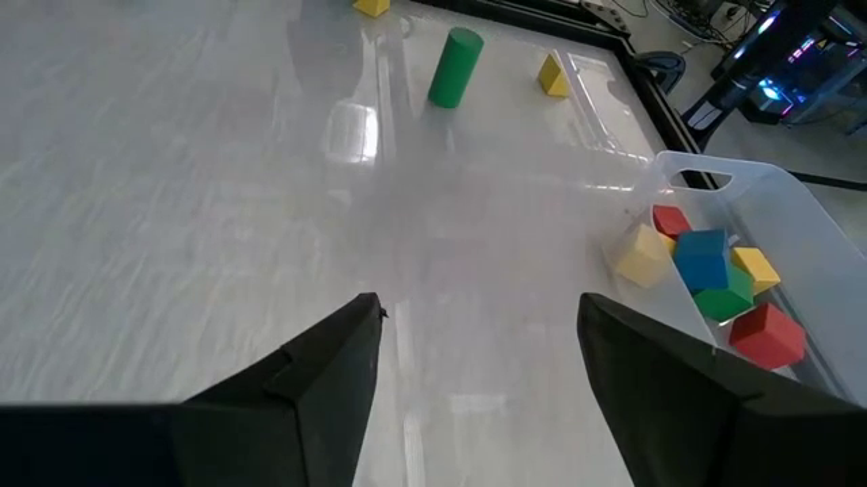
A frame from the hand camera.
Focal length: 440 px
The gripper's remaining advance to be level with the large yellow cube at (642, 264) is 19.6 centimetres.
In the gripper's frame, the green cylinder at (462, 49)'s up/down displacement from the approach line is 7.8 centimetres up.
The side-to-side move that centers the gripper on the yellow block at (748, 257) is 23.5 centimetres right.
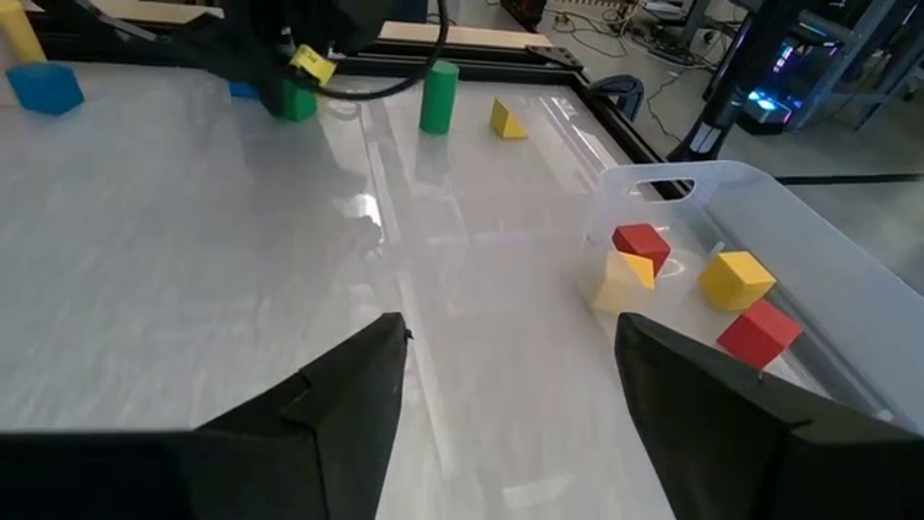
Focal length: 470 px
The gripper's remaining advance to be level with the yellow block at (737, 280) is 20.5 centimetres.
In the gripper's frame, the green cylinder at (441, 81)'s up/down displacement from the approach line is 5.8 centimetres up.
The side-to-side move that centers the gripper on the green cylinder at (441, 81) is 3.0 centimetres left.
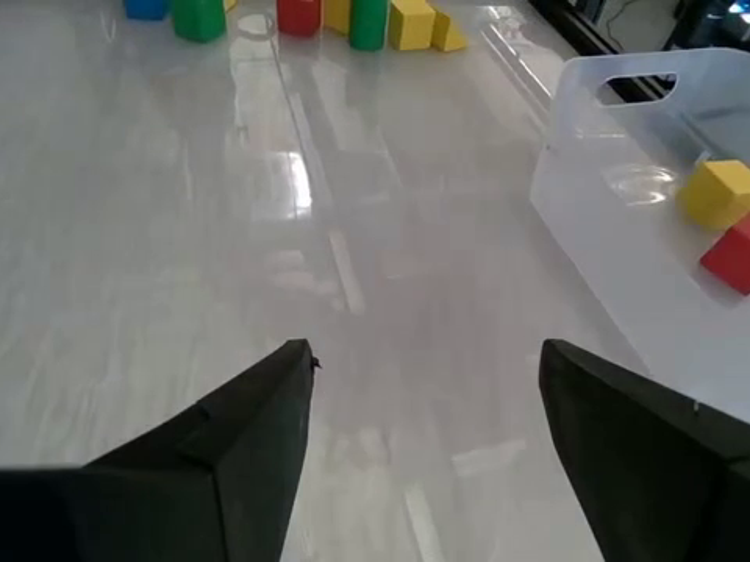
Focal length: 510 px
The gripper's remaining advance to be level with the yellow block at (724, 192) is 20.3 centimetres.
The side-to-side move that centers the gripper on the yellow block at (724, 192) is 19.7 centimetres right.
